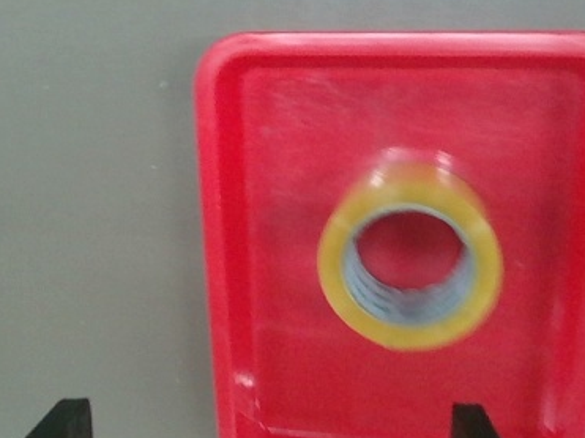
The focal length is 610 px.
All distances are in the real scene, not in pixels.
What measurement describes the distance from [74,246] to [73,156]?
72 mm

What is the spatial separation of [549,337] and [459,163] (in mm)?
142

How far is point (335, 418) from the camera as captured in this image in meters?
0.481

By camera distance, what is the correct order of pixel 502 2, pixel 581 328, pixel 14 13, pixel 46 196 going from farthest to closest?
pixel 46 196 > pixel 14 13 > pixel 581 328 > pixel 502 2

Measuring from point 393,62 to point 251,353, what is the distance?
0.791ft

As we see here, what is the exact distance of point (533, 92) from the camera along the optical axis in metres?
0.371

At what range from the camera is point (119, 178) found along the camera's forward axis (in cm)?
45.0

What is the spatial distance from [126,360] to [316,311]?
6.51 inches

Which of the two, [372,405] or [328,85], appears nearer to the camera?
[328,85]

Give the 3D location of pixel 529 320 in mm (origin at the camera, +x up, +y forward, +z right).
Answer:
(-71, 422, 165)

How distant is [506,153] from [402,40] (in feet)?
0.335

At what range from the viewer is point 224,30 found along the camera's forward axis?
39.8 cm

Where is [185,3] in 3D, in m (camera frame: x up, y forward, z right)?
(0.141, 0.397, -0.070)

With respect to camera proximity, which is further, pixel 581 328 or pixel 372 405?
pixel 372 405

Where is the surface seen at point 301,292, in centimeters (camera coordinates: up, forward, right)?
(-5.3, 45.0, 0.7)

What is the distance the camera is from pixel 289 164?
1.375 ft

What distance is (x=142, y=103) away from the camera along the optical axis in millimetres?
427

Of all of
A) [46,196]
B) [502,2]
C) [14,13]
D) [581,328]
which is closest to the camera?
[502,2]

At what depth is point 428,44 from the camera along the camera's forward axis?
1.156 feet

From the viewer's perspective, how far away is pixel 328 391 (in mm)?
474

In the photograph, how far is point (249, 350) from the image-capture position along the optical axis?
467mm

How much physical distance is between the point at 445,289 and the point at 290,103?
162 mm

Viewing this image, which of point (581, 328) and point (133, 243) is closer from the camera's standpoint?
point (581, 328)
